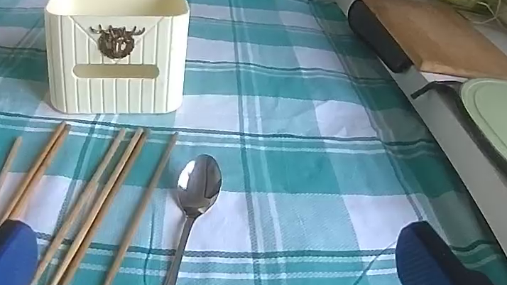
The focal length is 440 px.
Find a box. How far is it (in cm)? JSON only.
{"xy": [116, 39], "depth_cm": 45.5}
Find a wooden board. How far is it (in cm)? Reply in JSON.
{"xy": [440, 42], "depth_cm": 62.2}
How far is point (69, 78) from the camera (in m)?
0.472
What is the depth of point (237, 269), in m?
0.337
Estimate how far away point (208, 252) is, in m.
0.349
